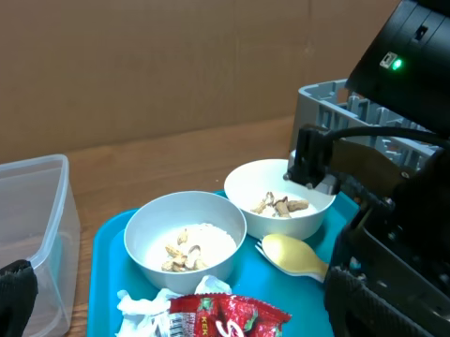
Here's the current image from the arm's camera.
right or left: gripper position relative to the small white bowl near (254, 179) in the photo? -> left
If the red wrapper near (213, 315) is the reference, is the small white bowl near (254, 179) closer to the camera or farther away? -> farther
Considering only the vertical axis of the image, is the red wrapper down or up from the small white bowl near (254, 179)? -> down
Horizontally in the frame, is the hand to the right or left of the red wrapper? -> left
